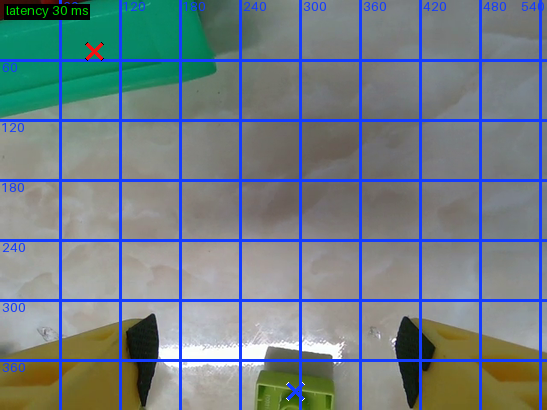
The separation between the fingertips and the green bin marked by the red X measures 10.3 cm.
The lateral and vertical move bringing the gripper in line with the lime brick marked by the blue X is 0.8 cm to the right and 5.7 cm down.
